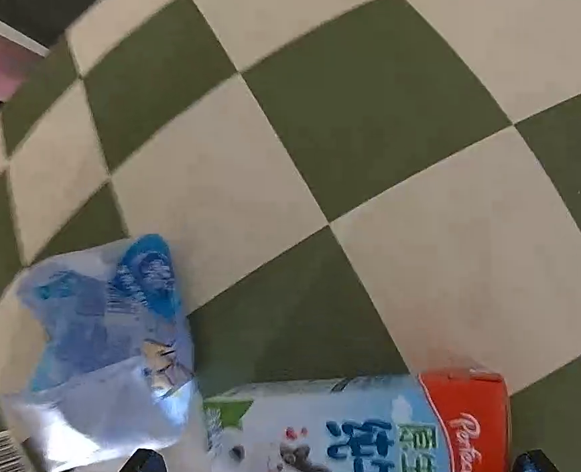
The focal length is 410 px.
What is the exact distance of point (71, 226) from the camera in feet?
0.622

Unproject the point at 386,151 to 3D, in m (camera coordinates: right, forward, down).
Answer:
(0.033, 0.143, -0.031)

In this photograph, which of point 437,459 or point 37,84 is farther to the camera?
point 37,84

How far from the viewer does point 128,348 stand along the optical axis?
0.133 m

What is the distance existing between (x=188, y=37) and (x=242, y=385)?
6.46 inches

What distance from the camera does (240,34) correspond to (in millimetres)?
176

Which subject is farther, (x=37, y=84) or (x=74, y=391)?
(x=37, y=84)

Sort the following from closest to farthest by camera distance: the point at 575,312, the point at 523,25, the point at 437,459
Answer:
the point at 437,459
the point at 575,312
the point at 523,25

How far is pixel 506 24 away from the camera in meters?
0.138

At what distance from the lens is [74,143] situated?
0.200 meters

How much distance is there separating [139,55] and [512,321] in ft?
0.692

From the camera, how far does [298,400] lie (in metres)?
0.107

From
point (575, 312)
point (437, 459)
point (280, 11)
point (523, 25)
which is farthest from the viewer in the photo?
point (280, 11)

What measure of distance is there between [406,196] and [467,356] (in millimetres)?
58

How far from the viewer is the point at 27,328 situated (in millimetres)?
191

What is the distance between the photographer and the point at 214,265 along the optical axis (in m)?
0.157

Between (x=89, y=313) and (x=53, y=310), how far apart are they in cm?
1.9

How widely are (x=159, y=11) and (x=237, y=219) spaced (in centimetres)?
14.0

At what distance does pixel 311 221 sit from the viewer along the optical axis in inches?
5.81

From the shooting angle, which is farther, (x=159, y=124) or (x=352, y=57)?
(x=159, y=124)

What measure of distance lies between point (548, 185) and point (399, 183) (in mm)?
53

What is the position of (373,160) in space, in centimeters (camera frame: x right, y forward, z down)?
(2.9, 14.4, -2.8)

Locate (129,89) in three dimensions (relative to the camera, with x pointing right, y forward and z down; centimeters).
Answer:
(-8.2, 19.2, -7.9)
